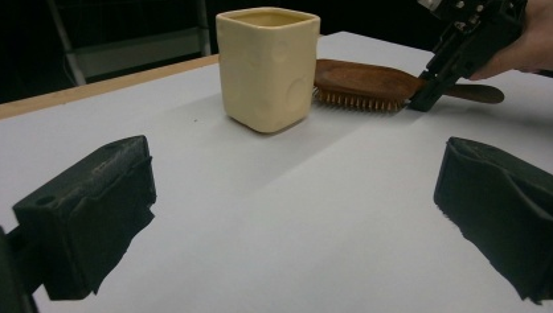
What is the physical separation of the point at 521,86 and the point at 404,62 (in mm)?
180

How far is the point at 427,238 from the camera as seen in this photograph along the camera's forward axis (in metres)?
0.20

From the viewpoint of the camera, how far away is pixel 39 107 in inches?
14.08

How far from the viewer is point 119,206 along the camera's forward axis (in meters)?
0.07

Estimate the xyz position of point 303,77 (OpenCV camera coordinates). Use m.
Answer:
(0.028, -0.081, 0.291)

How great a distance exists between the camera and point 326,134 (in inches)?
12.40

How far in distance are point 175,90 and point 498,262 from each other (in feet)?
1.30

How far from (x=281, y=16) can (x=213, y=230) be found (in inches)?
9.25

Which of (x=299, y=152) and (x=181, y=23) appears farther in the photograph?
(x=181, y=23)

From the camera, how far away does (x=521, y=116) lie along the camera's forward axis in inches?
14.30

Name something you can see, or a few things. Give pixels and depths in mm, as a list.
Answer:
- cup [269, 64]: 254 mm
- hairbrush [364, 81]: 341 mm

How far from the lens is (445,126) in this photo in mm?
339

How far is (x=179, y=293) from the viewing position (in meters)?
0.16

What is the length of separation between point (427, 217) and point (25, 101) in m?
0.49

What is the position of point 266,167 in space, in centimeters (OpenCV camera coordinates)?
(-0.9, 1.0, 26.3)

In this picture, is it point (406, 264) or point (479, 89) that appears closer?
point (406, 264)

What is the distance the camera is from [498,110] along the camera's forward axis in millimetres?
377

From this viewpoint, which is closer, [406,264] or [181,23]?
[406,264]
